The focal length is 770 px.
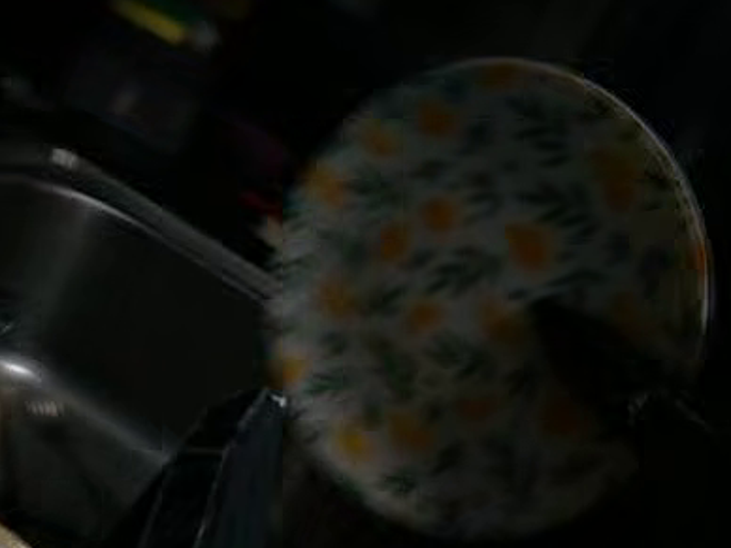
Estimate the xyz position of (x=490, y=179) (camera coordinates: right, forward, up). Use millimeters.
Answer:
(50, 307, 38)

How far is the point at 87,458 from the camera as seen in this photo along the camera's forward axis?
0.608 m

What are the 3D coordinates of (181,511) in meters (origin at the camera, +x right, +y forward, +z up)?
(-0.018, 0.076, -0.024)

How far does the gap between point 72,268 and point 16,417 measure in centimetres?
12.3

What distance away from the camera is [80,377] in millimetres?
641

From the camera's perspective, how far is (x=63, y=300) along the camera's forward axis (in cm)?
62.6

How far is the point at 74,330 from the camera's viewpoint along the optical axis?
0.636 m

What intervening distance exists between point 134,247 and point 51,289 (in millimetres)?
71

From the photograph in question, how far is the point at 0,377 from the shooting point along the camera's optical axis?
2.016ft

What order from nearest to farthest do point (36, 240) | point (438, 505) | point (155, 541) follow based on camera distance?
point (155, 541) < point (438, 505) < point (36, 240)

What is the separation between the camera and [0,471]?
22.03 inches

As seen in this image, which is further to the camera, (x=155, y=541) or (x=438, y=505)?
(x=438, y=505)

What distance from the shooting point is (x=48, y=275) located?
0.613 metres

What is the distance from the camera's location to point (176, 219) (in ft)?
2.091

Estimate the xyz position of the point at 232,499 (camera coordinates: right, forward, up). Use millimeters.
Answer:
(-14, 82, -24)

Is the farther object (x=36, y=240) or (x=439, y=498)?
(x=36, y=240)

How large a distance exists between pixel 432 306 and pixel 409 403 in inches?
1.59

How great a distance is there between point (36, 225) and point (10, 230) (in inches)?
0.82

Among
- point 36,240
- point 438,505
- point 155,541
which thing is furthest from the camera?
point 36,240

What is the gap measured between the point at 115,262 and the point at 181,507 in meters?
0.587

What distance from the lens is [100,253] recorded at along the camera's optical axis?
0.627 metres

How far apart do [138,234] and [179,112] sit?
0.209m
